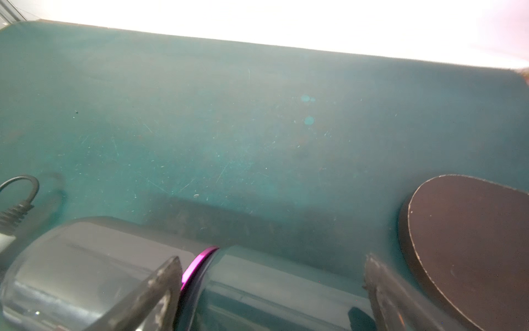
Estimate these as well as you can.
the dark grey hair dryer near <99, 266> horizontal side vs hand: left
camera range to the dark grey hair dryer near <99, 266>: 11.7 centimetres
